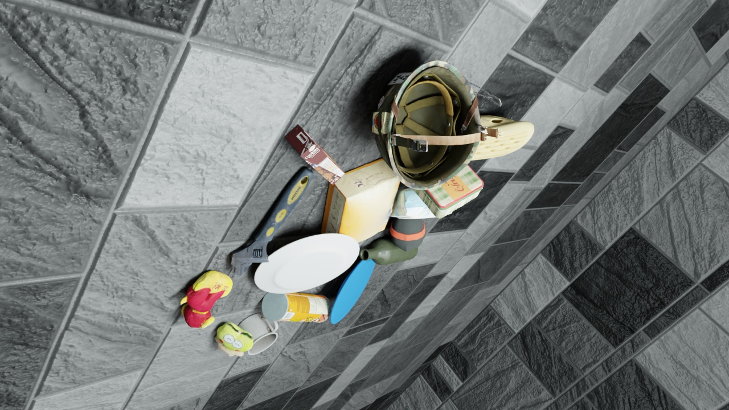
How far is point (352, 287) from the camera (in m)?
1.453
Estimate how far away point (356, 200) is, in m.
1.106
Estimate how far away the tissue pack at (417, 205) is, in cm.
119.0
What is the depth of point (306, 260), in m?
1.153
